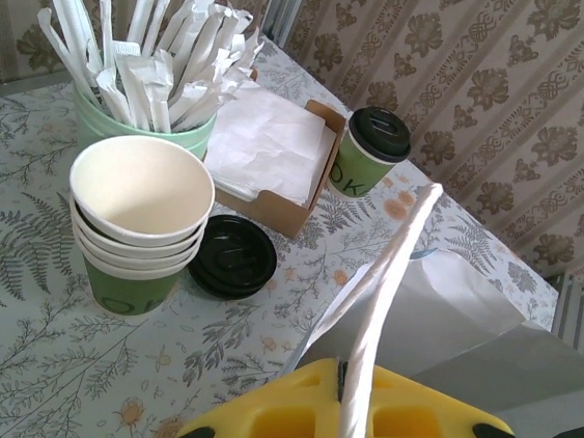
Is it untrue that the white handle is not right of the cup?
A: no
B: yes
B: yes
Does `assert z(the black lid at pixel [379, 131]) <= z(the white handle)` pass, with z the distance along the camera's optical axis?
A: yes
B: no
B: no
If I put my fingers on the right side of the white handle, from the camera's view, are they between the white handle and the cup?
A: no
B: yes
A: no
Suppose a radar at the camera lens pinged once. Would the echo off the black lid arrive after the echo off the white handle?
A: yes
B: no
A: yes
